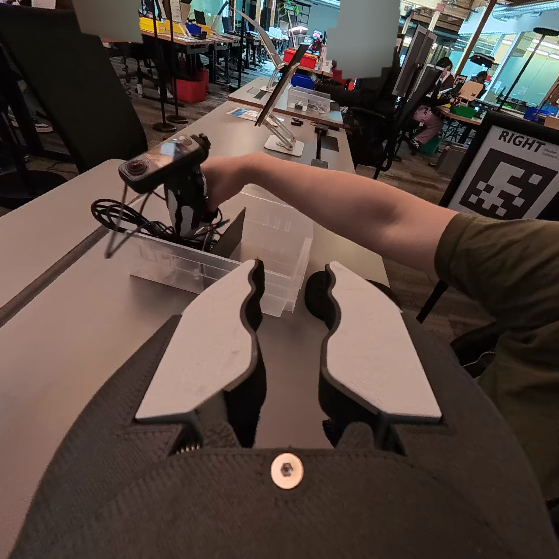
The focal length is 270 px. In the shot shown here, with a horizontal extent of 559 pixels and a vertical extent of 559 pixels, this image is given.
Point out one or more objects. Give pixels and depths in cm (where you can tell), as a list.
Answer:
- gray table [35,326]: 37.8 cm
- groove [38,281]: 43.5 cm
- dark divider [229,237]: 50.6 cm
- clear plastic bin [276,238]

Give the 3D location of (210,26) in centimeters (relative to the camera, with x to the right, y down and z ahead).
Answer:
(-119.3, -447.7, 491.2)

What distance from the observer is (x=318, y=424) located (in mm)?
337

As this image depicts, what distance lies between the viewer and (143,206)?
0.58 metres

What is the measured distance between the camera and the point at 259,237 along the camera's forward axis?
58.5 centimetres

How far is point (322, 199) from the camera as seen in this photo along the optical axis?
40.9cm

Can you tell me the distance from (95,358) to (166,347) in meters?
0.35

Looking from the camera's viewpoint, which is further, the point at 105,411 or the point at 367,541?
the point at 105,411

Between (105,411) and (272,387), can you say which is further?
(272,387)

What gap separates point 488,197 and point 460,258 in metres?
0.47

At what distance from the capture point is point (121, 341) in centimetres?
38.1

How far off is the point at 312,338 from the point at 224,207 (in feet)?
1.04

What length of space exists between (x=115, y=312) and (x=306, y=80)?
2.53 m

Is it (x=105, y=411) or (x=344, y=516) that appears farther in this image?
(x=105, y=411)

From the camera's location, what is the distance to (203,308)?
9.8 cm

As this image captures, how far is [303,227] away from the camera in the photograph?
1.803ft

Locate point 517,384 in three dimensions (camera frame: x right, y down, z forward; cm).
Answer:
(30.2, 13.2, 32.3)

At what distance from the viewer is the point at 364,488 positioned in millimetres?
46
